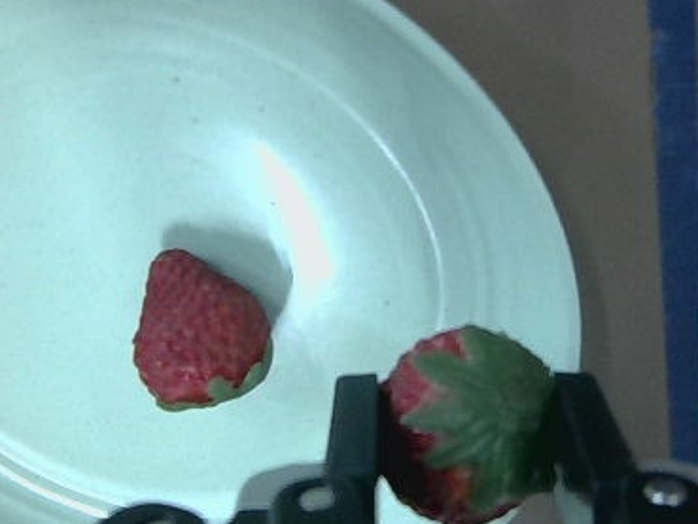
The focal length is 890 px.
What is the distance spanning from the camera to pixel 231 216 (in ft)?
0.683

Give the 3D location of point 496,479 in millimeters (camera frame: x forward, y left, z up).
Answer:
(140, -23, -34)

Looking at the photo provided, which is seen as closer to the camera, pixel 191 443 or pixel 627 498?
pixel 627 498

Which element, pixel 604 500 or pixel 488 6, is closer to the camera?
pixel 604 500

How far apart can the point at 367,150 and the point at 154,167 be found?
49 millimetres

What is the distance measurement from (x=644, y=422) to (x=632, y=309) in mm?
37

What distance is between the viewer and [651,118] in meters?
0.189

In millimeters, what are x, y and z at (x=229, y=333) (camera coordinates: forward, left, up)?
(207, 27, -16)

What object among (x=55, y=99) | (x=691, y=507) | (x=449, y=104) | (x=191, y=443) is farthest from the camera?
(x=191, y=443)

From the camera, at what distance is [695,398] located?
228 mm

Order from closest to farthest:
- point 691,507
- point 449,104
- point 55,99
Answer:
point 691,507, point 449,104, point 55,99

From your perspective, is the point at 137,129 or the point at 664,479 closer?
the point at 664,479

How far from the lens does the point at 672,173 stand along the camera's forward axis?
0.641 ft

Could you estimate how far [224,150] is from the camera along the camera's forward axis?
199 millimetres

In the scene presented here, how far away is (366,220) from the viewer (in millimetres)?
204

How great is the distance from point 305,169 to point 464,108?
4.2 cm

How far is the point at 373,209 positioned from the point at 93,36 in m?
0.070

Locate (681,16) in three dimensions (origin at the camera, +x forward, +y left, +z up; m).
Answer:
(0.177, -0.069, 0.051)

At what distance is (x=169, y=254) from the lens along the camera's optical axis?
0.689 ft

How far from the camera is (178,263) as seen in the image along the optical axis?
0.683 ft

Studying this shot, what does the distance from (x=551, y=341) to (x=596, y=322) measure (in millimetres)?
29

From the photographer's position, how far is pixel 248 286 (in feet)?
0.713

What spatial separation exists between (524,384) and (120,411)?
0.133 m
